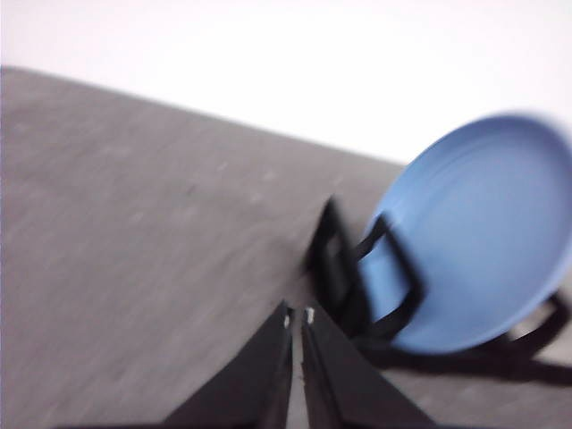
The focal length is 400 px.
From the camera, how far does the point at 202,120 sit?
26.87 inches

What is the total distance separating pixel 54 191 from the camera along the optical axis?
394 mm

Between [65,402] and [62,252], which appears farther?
[62,252]

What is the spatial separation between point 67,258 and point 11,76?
451 millimetres

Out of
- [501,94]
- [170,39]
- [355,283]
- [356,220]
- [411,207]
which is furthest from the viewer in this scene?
[501,94]

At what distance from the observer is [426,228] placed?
15.14 inches

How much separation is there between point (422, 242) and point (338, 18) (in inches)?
17.12

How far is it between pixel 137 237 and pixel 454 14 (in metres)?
0.592

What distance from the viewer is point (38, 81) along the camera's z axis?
0.623 meters

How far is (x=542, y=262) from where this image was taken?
0.841ft

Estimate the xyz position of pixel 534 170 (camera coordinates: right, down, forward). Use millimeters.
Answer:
(177, -33, 305)

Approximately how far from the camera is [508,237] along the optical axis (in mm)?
305

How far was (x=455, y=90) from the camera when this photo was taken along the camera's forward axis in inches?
28.23

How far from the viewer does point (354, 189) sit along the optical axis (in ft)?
2.007

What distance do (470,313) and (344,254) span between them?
10.1cm

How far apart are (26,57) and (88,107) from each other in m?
0.178

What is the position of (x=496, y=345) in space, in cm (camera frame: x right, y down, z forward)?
(17.3, 11.5, 35.6)

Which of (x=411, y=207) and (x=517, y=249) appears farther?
(x=411, y=207)

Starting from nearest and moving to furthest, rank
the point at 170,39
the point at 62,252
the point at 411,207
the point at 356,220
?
the point at 62,252 < the point at 411,207 < the point at 356,220 < the point at 170,39

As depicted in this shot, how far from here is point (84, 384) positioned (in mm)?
239

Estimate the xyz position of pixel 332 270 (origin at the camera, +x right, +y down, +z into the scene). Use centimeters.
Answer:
(3.0, 4.8, 34.5)

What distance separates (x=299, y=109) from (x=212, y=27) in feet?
0.631

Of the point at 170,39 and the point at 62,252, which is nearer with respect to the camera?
the point at 62,252
